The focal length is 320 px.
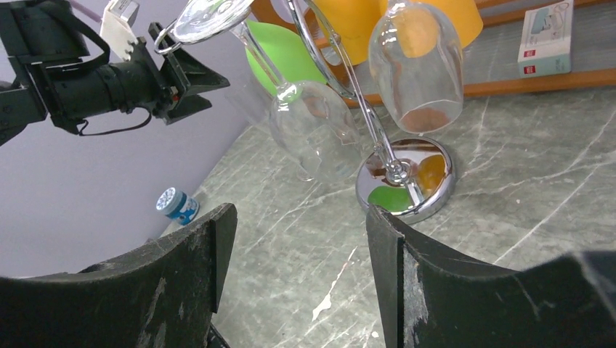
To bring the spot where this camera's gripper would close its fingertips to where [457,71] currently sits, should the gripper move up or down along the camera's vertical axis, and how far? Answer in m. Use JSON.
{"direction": "up", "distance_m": 0.094}

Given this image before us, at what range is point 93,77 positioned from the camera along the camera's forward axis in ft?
1.170

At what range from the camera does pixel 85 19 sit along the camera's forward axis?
597 mm

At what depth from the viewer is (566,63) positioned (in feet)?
1.280

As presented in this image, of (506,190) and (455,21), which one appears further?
(506,190)

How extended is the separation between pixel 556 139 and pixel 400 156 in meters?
0.189

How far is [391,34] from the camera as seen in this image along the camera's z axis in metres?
0.229

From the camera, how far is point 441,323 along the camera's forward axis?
0.064m

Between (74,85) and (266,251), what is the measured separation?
350 millimetres

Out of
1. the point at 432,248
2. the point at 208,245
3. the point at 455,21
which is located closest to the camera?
the point at 432,248

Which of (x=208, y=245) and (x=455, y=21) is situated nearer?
(x=208, y=245)

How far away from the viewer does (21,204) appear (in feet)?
1.960

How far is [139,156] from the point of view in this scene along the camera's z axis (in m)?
0.717

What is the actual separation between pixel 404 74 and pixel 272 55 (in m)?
0.187

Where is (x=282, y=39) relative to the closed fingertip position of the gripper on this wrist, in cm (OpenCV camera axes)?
(-3.1, -17.5, 21.9)

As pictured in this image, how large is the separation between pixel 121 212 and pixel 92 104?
0.433m

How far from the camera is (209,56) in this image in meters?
0.775

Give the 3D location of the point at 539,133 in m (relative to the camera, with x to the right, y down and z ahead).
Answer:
(0.285, -0.049, 0.395)

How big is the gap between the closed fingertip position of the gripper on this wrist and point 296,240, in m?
0.375

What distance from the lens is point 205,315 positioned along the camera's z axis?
0.108 meters

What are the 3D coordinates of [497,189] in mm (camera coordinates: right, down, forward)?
(224, 21, 382)

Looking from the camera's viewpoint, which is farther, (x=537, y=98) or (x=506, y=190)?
(x=537, y=98)

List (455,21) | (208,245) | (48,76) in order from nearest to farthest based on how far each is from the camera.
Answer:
(208,245), (455,21), (48,76)

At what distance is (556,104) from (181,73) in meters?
0.483

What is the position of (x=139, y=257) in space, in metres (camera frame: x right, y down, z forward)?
(-0.046, 0.022, 0.082)

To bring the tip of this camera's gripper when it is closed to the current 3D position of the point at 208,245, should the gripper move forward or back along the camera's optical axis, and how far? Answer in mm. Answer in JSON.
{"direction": "back", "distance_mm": 39}

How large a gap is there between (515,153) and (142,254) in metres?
0.437
